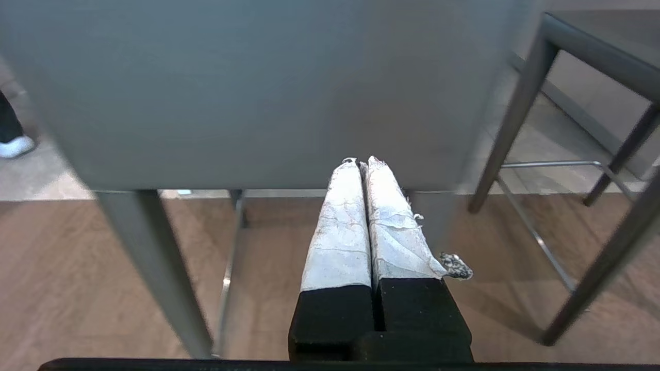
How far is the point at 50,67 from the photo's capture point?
231mm

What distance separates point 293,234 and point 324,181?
66.2cm

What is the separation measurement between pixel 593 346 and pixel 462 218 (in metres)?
0.420

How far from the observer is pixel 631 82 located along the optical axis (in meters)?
0.495

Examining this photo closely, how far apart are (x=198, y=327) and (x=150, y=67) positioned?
43.2 cm

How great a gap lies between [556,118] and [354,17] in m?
1.539

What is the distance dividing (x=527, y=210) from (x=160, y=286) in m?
1.022

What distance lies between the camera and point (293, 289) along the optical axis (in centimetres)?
83.1

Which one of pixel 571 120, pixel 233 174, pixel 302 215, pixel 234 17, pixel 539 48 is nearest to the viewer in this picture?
pixel 234 17

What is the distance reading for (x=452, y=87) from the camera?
0.242m

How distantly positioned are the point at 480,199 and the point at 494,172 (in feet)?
0.347

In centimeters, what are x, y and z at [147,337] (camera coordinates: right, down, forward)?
(-41.3, 32.7, 73.7)

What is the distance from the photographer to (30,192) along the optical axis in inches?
41.08

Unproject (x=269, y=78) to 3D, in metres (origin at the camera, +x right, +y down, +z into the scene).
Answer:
(-0.044, -0.080, 0.236)

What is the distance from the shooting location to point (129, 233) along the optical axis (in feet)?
1.178

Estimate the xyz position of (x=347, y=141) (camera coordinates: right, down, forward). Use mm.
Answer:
(13, -40, 276)

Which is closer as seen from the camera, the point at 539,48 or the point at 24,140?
the point at 539,48

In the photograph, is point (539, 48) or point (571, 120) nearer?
point (539, 48)

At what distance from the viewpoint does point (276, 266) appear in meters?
0.874

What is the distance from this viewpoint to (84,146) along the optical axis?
28.0cm

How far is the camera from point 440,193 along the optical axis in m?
0.324

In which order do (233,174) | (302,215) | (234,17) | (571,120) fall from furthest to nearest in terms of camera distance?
1. (571,120)
2. (302,215)
3. (233,174)
4. (234,17)
